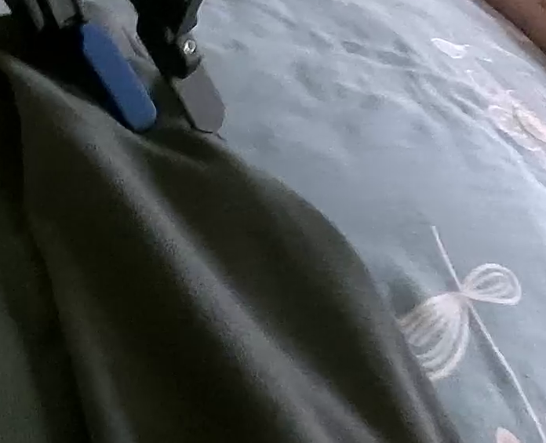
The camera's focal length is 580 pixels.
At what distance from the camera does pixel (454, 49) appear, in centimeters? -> Maybe 67.4cm.
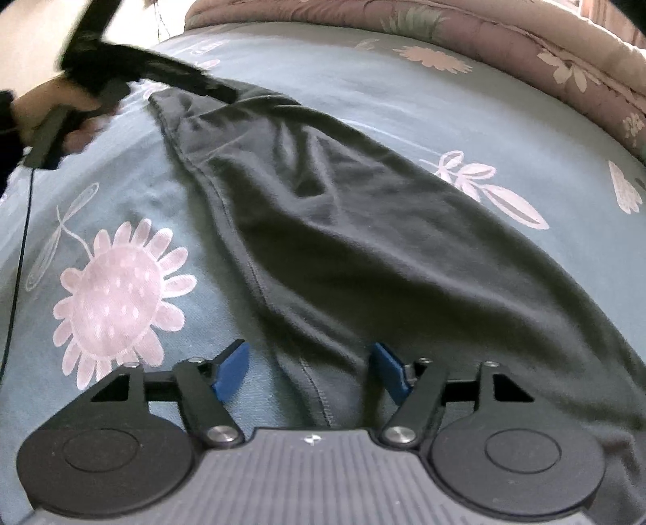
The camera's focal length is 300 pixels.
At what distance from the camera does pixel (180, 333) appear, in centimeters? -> Maybe 16.8cm.
